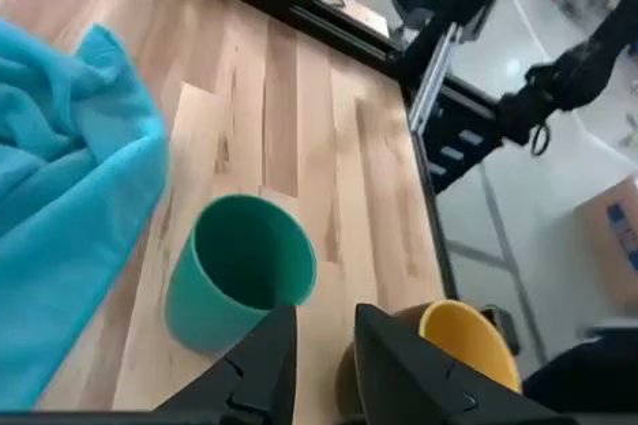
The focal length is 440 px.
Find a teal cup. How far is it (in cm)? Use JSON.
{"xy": [244, 271], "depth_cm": 31.9}
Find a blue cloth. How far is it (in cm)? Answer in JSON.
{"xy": [11, 142], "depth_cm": 31.1}
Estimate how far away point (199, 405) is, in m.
0.060
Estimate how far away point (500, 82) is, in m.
3.061
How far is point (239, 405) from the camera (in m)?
0.060
